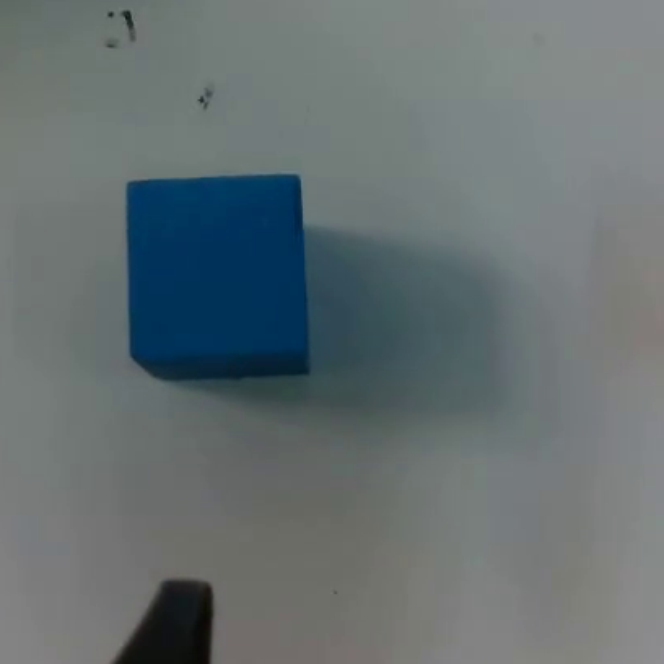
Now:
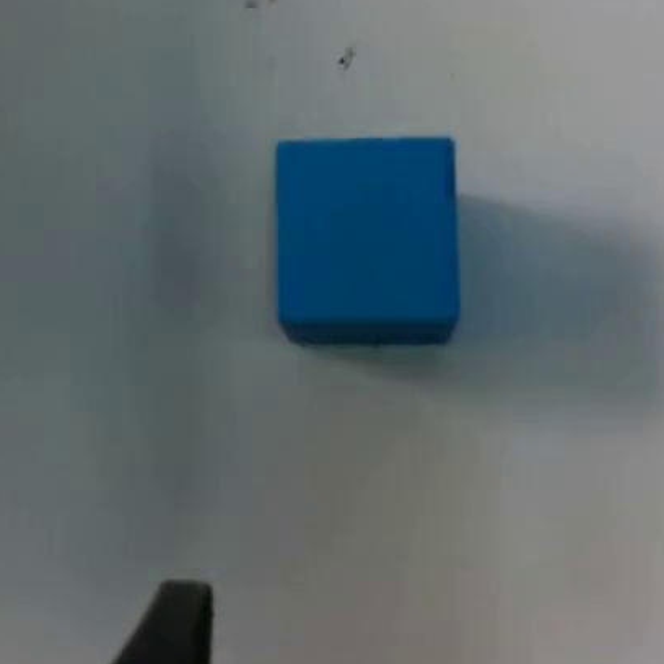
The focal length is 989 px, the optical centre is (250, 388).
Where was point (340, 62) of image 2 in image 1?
[200, 101]
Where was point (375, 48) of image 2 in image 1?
[228, 87]
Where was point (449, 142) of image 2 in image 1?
[296, 179]
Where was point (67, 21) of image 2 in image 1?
out of view
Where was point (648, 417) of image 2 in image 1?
[496, 439]
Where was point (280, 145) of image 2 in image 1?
[130, 185]
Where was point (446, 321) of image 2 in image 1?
[297, 352]
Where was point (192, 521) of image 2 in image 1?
[60, 559]
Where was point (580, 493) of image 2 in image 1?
[435, 515]
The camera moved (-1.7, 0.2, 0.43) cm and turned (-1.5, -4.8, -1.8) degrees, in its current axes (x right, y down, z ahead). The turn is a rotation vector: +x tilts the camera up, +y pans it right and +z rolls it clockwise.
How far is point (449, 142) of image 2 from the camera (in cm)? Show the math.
Same point in image 1: (296, 179)
Lens distortion: small
Without the rotation = (296, 179) rotated by (1.5, 4.8, 1.8) degrees = (387, 153)
Shift in x = 387 − 449 = -62 px
Pixels from centre = 387 − 250 = 137 px
Depth = (focal length × move right − pixels from centre × move ahead) / shift = (989 × (-1.7) − 137 × 0.43) / (-62) = (-1681.3 − 58.91) / (-62) = -1740.21 / (-62) = 28.1 cm
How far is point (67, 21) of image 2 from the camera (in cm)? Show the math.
Same point in image 1: out of view, so can't triangulate
Depth by eye ≈ 34.8 cm
